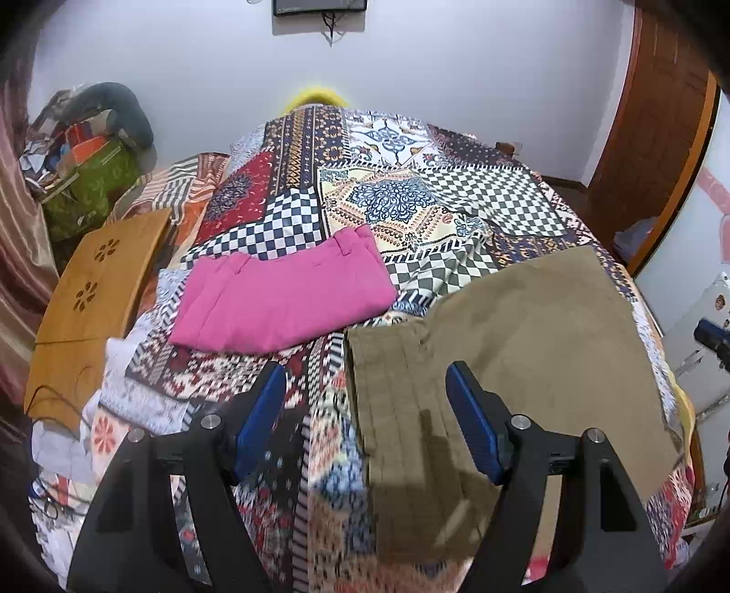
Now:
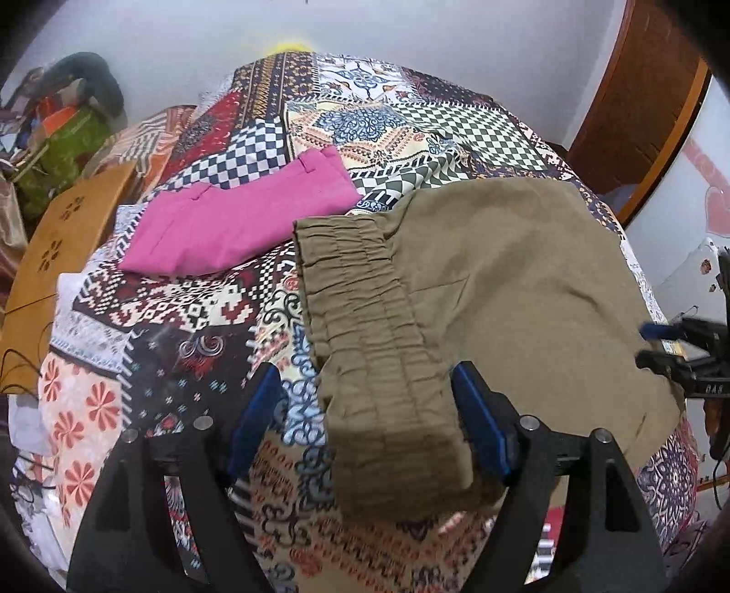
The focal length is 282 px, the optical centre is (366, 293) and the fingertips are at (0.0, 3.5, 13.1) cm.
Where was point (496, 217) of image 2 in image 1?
[517, 304]
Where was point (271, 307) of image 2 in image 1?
[323, 404]
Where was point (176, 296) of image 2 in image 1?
[227, 372]
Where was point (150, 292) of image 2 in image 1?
[201, 364]
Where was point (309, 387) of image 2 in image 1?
[354, 469]
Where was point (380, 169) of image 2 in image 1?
[411, 253]
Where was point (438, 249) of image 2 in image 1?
[466, 346]
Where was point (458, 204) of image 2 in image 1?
[484, 296]
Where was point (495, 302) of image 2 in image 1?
[515, 388]
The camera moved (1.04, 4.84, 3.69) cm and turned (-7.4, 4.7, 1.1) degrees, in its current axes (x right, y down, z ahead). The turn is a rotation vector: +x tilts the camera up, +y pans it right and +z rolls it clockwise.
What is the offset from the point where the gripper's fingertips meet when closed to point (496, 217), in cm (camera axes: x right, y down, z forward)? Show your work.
Same point in image 1: (517, 304)
Lens distortion: too large to triangulate
Depth: about 21.4 cm
Right of the camera: about 11.0 cm
Down from the camera: about -6.5 cm
Offset = (right, down, depth) - fingertips = (11.0, -6.5, 21.4) - (0.0, 3.5, 13.1) = (11.0, -10.0, 8.3) cm
Is that point where the fingertips would close? no
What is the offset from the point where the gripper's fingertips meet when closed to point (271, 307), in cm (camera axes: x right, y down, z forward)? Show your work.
Same point in image 1: (323, 404)
Lens distortion: too large to triangulate
Depth: about 16.4 cm
Right of the camera: about -5.8 cm
Down from the camera: about 0.8 cm
Offset = (right, down, depth) - fingertips = (-5.8, 0.8, 16.4) - (0.0, 3.5, 13.1) = (-5.8, -2.7, 3.3) cm
Is that point where the fingertips would close? no
